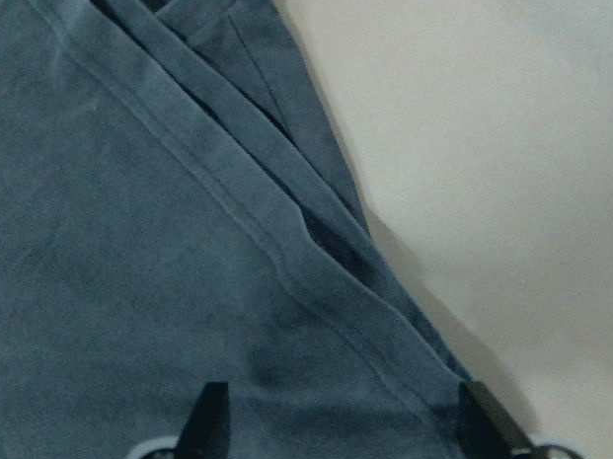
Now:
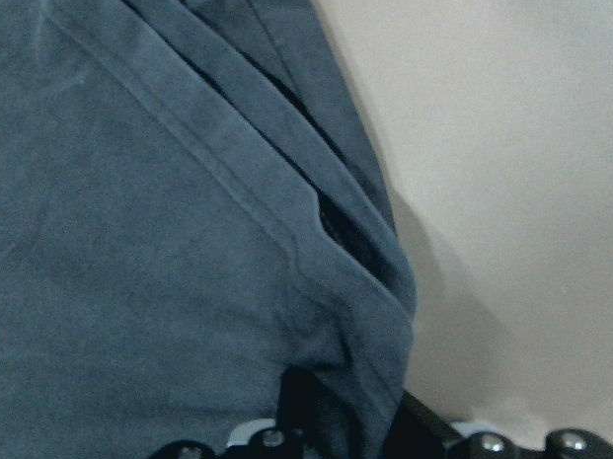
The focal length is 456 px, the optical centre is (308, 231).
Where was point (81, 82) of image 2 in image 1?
[93, 108]
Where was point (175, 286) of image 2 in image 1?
[177, 290]
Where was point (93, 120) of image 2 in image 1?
[105, 144]
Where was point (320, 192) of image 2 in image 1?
[303, 206]
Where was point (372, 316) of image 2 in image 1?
[348, 315]
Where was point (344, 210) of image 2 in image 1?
[324, 224]
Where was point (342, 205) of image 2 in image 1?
[322, 220]
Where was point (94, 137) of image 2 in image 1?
[105, 159]
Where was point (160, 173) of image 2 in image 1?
[164, 190]
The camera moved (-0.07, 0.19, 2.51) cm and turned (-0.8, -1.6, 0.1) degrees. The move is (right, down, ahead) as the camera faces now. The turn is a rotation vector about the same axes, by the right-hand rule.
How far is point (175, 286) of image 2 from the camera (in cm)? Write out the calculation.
Match in image 1: (177, 290)
Lens distortion: small
With the camera's turn undone = (177, 290) rotated by (0.8, 1.6, -0.1) degrees = (191, 283)
Shift in x = 191 - 175 = 16 px
Pixels from centre = 191 - 308 = -117 px
Depth = (focal length × move right - pixels from centre × move ahead) / shift = (456 × (-0.07) - (-117) × 2.51) / 16 = (-31.92 - (-293.67)) / 16 = 261.75 / 16 = 16.4 cm
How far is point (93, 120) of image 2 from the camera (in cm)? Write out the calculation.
Match in image 1: (105, 144)
Lens distortion: small
With the camera's turn undone = (105, 144) rotated by (0.8, 1.6, -0.1) degrees = (119, 139)
Shift in x = 119 - 93 = 26 px
Pixels from centre = 119 - 308 = -189 px
Depth = (focal length × move right - pixels from centre × move ahead) / shift = (456 × (-0.07) - (-189) × 2.51) / 26 = (-31.92 - (-474.39)) / 26 = 442.47 / 26 = 17.0 cm
